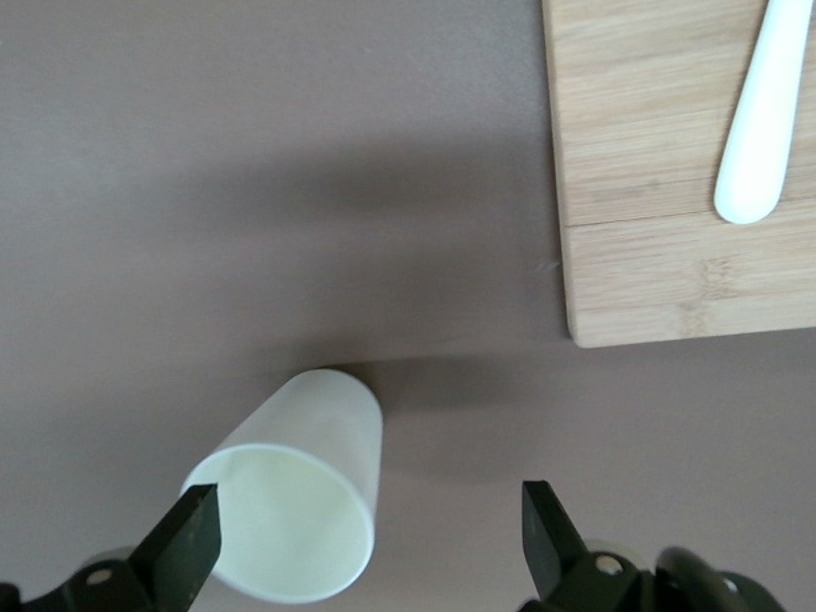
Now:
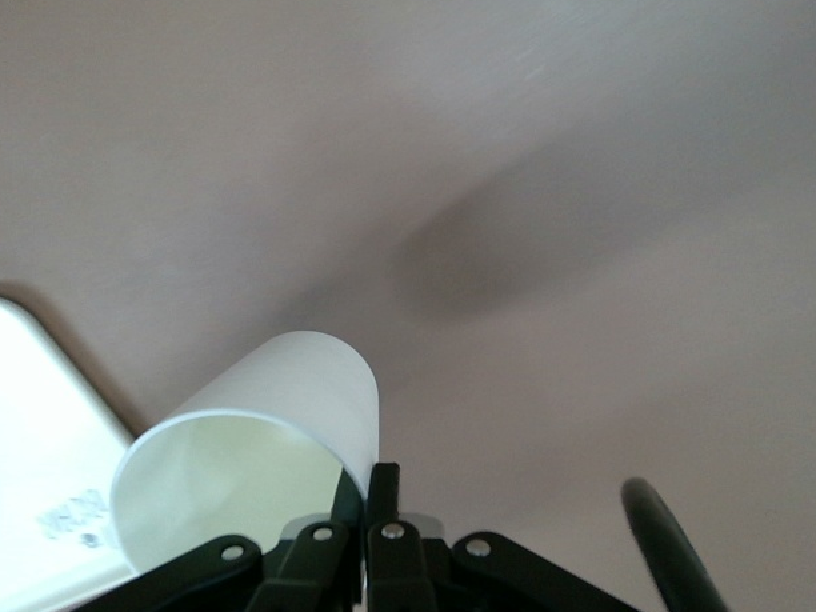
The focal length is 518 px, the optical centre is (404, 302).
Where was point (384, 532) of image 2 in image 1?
on the gripper
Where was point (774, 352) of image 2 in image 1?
[207, 414]
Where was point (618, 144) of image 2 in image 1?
[74, 149]
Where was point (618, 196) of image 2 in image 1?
[72, 201]
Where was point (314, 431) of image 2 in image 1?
moved
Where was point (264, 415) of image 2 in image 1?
moved
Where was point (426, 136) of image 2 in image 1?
out of view
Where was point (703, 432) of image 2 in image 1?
[141, 467]
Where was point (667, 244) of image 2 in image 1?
[115, 269]
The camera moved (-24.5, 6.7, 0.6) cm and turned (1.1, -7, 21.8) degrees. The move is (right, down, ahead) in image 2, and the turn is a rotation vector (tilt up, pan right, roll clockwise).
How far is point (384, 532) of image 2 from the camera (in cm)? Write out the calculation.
Same point in image 1: it moves with the camera, so can't triangulate
Depth ≈ 11.7 cm
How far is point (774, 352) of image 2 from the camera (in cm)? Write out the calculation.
Same point in image 1: (207, 414)
Lens distortion: small
Without the rotation = (207, 414) rotated by (-1.1, 7, -21.8) degrees = (329, 472)
Shift in x = 329 - 774 = -445 px
Pixels from centre = 329 - 404 = -75 px
Depth = (focal length × move right - pixels from centre × move ahead) / shift = (518 × (-24.5) - (-75) × 0.6) / (-445) = (-12691 - (-45)) / (-445) = -12646 / (-445) = 28.4 cm
